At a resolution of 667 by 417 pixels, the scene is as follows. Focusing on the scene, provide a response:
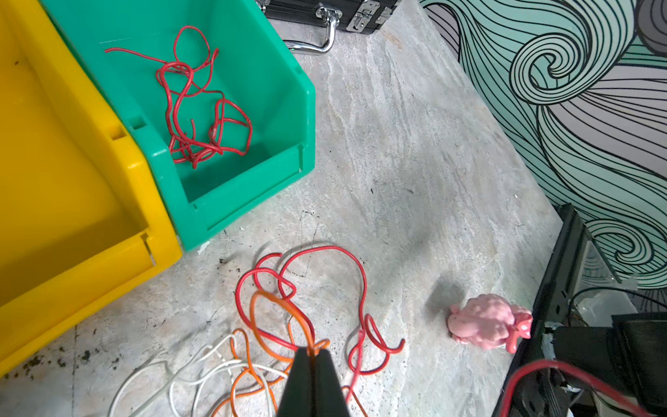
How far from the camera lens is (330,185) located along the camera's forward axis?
0.914ft

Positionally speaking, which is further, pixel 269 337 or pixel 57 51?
pixel 269 337

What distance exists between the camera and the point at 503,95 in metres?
0.562

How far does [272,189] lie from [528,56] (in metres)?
0.550

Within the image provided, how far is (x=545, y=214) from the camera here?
0.506 metres

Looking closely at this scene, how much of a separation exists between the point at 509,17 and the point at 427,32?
0.472 feet

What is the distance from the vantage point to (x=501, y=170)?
1.552 ft

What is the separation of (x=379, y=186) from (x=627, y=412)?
1.081 feet

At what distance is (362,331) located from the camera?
0.810 feet

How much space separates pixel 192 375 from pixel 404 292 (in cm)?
19.8

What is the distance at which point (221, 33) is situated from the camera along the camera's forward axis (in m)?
0.212

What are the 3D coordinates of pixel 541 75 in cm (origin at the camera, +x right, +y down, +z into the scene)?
(36.0, -21.9, 51.5)

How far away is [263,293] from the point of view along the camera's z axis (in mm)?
210

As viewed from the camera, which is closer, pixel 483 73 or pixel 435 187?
pixel 435 187

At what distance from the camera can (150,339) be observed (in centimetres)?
16.5

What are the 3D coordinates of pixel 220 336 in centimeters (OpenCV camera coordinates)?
(-7.9, 8.2, 18.7)

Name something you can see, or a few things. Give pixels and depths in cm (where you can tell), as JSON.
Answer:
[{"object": "yellow plastic bin", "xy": [27, 140], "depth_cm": 15.6}, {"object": "orange strand", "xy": [252, 323]}, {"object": "green plastic bin", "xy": [294, 128], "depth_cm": 21.3}, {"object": "small pink plush toy", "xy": [484, 327], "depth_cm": 25.8}]

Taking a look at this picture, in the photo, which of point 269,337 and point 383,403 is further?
point 383,403
